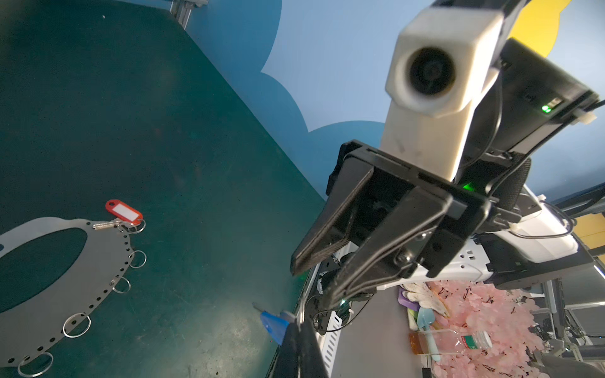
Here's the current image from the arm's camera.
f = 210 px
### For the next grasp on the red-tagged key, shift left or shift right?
Looks like left.

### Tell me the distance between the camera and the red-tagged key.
About 312 millimetres.

